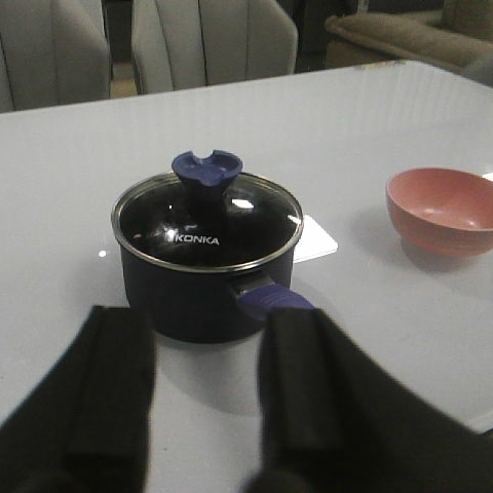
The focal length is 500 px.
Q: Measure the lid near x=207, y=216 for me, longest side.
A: 0.17 m.
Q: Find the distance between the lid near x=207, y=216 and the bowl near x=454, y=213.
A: 0.33 m.
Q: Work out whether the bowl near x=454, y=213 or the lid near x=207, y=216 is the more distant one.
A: The bowl.
